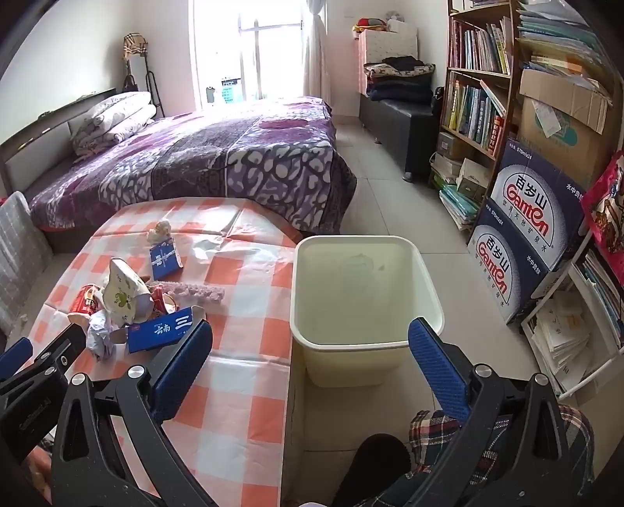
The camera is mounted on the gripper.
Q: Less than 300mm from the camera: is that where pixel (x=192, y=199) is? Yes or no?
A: no
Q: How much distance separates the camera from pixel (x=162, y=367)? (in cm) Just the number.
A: 6.6
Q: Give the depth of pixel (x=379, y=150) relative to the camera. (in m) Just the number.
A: 1.606
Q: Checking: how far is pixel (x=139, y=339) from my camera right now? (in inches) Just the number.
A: 9.1
